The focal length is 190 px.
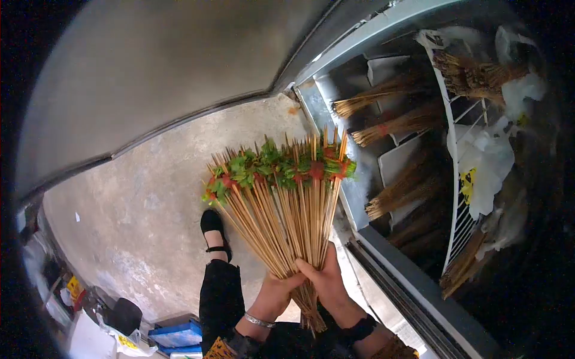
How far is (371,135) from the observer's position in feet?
1.470

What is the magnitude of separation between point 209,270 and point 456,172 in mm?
678

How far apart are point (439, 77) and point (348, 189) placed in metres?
0.450

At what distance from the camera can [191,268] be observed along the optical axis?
2.266ft

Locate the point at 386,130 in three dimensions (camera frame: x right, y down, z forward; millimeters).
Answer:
(255, -168, 457)

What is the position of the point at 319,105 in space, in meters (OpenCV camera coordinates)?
(0.060, -0.218, 0.439)

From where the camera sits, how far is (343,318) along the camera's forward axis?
0.266 m

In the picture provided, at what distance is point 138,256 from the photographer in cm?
59.9

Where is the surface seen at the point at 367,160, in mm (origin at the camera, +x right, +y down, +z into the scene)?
(235, -97, 569)

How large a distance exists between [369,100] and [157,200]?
0.839 metres

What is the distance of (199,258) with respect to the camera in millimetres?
687

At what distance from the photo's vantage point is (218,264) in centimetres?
55.4

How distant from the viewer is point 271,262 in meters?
0.304

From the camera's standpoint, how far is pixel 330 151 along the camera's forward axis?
0.284 m

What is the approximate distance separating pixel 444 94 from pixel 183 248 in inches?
35.95

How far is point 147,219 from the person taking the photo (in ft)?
1.970
